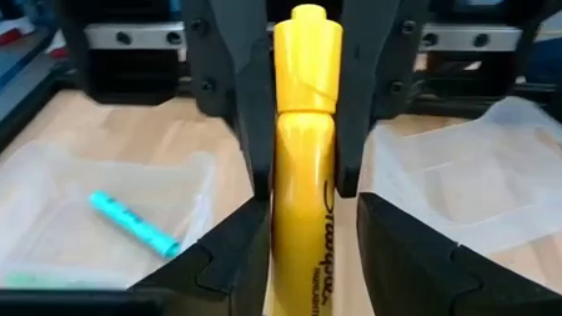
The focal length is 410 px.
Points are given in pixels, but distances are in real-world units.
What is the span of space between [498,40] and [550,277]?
31.0 centimetres

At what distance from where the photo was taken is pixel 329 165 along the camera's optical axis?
0.359 ft

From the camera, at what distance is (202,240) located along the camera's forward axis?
3.03 inches

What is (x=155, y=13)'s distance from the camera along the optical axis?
172 mm

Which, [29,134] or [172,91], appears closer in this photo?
[172,91]

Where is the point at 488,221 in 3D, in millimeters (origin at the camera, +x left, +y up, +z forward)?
(-173, -53, 337)

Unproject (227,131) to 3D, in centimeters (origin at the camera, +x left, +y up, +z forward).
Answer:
(7.1, 3.5, 54.0)

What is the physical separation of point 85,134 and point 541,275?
21.58 inches

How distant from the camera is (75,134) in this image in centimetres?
53.6

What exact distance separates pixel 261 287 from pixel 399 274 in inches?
1.14

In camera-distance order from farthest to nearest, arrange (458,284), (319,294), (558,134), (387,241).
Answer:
(558,134), (319,294), (387,241), (458,284)

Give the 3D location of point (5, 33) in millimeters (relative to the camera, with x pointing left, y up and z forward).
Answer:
(1737, 788, 2491)

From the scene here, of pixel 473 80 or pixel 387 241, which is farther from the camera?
pixel 473 80

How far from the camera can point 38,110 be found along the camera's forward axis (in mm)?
569

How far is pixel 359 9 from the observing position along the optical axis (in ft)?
0.440

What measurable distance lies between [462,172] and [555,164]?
9.3cm

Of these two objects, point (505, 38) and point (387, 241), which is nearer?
point (387, 241)

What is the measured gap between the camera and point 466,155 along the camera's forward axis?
1.601ft

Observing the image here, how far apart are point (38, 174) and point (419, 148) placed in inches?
16.13

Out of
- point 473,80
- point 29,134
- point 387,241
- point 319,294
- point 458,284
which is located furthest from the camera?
point 29,134

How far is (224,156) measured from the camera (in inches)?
19.87

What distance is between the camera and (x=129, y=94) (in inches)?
7.32

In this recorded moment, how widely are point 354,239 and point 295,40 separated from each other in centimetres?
32.9
